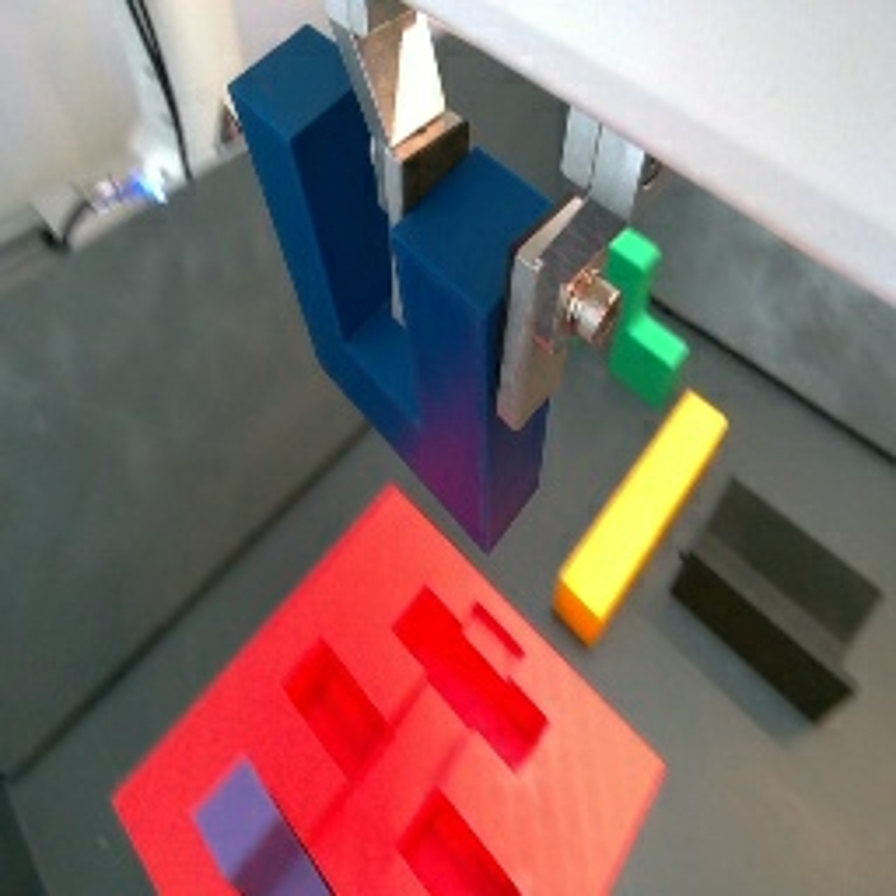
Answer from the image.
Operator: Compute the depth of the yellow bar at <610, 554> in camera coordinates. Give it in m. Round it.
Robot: 0.41 m.
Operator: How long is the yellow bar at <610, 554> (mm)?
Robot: 199 mm.
